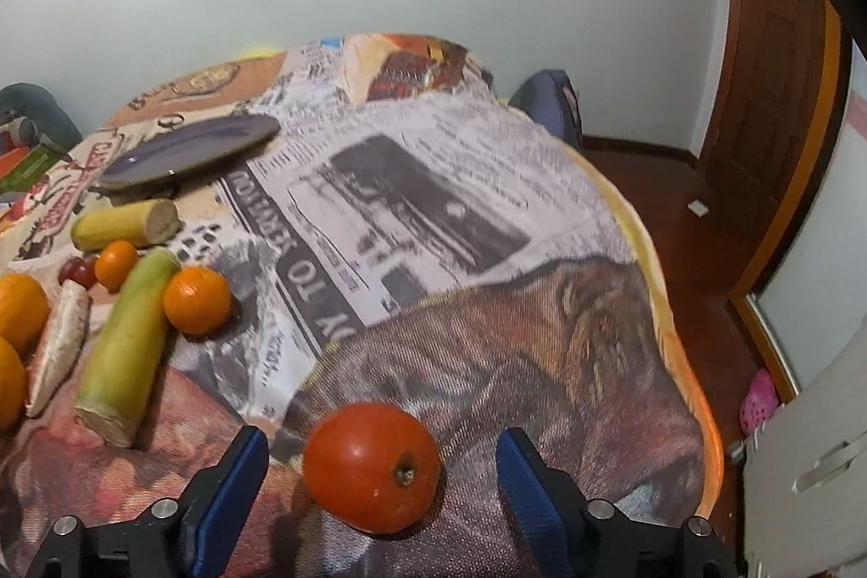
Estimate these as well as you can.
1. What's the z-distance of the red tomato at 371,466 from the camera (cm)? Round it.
approx. 11 centimetres
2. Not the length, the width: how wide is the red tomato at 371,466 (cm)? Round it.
approx. 5 centimetres
